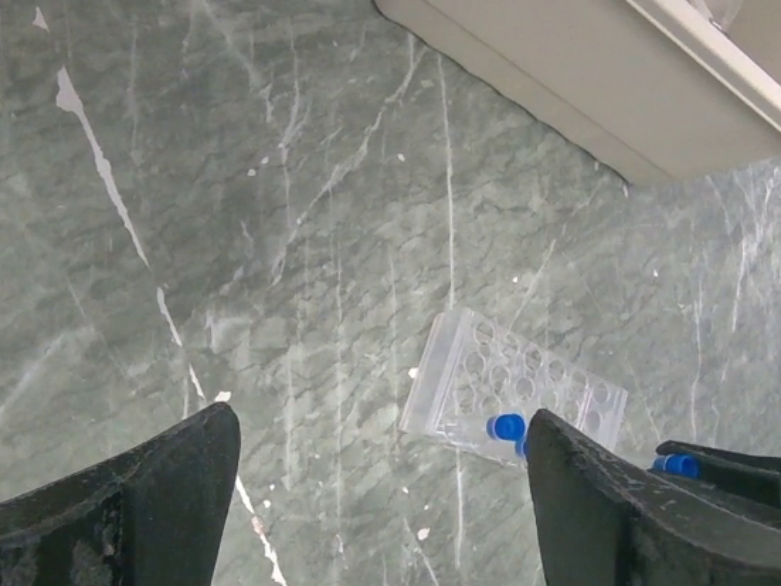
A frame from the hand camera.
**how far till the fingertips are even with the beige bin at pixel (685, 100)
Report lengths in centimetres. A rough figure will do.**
24cm

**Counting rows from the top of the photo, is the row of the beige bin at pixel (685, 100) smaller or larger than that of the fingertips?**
smaller

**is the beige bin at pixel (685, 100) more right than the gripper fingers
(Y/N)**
Y

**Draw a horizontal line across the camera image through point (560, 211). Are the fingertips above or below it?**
below

